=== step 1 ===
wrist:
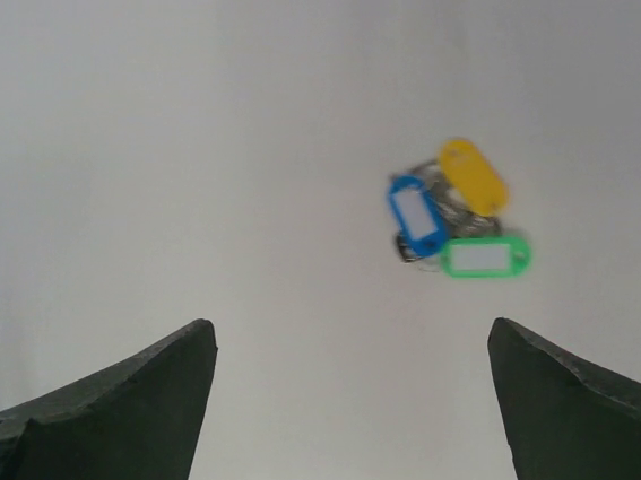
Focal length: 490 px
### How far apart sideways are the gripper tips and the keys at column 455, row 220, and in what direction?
right 5.7 centimetres

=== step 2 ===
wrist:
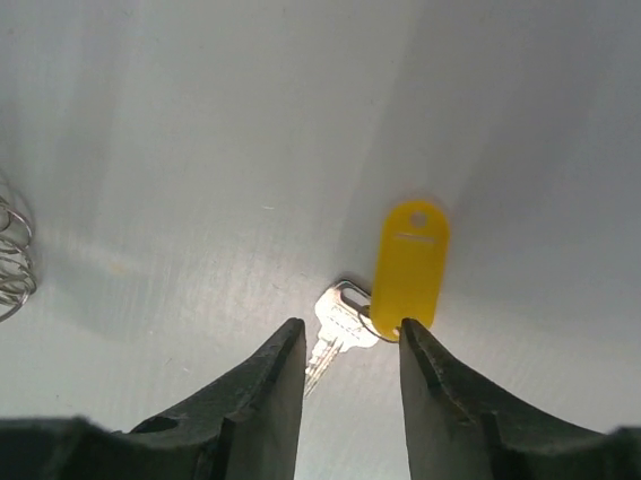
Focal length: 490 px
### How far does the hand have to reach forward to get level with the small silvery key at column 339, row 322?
1.5 centimetres

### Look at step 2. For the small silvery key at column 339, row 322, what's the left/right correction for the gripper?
left 0.4 centimetres

